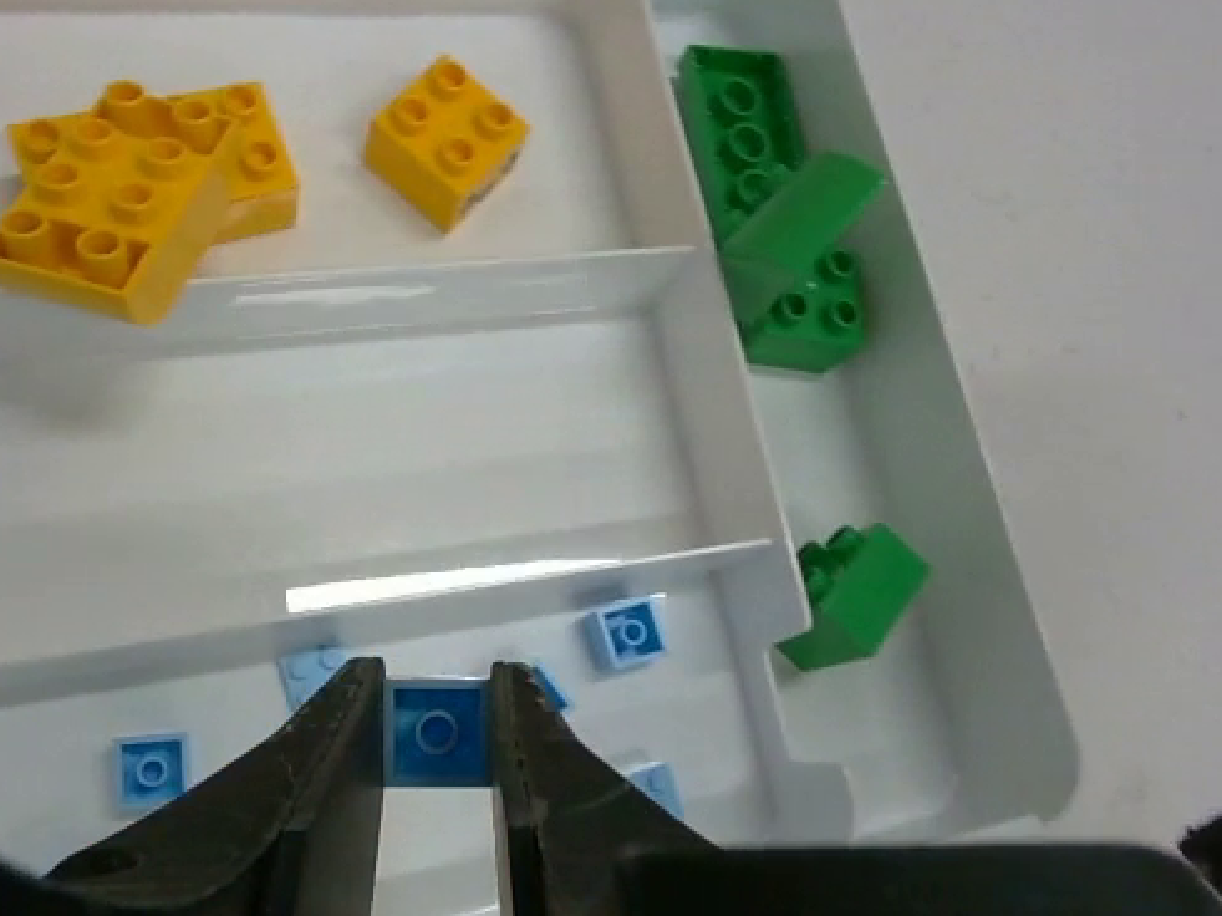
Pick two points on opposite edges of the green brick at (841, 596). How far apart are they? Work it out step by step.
Physical span ≈ 4.5 cm
Opposite edges: (794, 665), (889, 528)
Span in the image = √((889 − 794)² + (665 − 528)²) = 167 px
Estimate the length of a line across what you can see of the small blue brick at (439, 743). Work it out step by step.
Physical span ≈ 1.5 cm
Opposite edges: (439, 680), (439, 785)
Span in the image = 785 − 680 = 105 px
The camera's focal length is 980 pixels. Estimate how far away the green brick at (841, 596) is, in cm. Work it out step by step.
Distance from the camera = focal length × physical span / span in the image = 980 × 4.5 / 167 = 26.4 cm
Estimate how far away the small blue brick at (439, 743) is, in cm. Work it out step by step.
Distance from the camera = focal length × physical span / span in the image = 980 × 1.5 / 105 = 14.0 cm
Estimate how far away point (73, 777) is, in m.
0.221
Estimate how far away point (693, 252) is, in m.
0.254
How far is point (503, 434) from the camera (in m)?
0.265
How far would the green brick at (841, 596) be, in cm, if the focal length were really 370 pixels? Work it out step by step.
Distance from the camera = focal length × physical span / span in the image = 370 × 4.5 / 167 = 10.0 cm
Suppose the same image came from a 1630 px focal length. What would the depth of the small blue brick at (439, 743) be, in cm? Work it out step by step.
Distance from the camera = focal length × physical span / span in the image = 1630 × 1.5 / 105 = 23.3 cm
